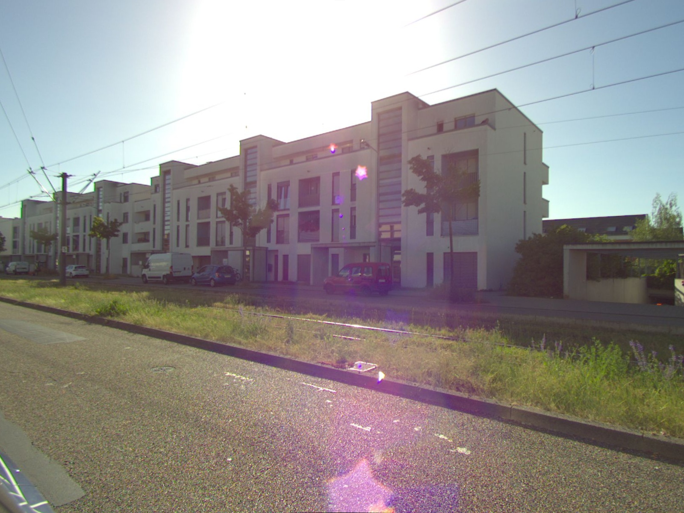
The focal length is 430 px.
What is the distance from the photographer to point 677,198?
4959 centimetres

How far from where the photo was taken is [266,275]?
3571cm

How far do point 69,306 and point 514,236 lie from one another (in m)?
26.0

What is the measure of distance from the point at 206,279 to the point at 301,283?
26.0ft

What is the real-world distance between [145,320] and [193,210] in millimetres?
39197

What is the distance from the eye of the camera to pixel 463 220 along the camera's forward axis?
28.3 metres

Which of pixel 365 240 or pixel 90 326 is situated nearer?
pixel 90 326

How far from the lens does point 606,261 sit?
25.7m

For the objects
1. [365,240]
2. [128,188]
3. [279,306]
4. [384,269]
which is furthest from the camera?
[128,188]

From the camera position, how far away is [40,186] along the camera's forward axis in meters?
27.1

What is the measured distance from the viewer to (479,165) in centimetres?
2581

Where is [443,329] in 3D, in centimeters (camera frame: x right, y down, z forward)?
(236, 166, 992)

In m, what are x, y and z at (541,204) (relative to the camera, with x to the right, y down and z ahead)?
(16.13, -4.08, 34.42)

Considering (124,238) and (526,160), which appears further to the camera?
(124,238)

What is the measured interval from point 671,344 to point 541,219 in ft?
92.9

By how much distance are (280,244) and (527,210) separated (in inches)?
794

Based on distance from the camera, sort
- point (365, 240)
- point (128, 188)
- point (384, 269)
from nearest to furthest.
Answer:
1. point (384, 269)
2. point (365, 240)
3. point (128, 188)

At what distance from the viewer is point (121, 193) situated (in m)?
60.9

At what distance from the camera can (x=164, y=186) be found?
5080cm

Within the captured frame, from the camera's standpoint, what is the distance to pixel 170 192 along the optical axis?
4913 cm

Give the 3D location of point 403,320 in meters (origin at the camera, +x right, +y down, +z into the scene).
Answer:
(1.80, 1.81, 12.43)

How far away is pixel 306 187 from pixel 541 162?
63.5 feet

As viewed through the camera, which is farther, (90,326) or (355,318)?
(355,318)
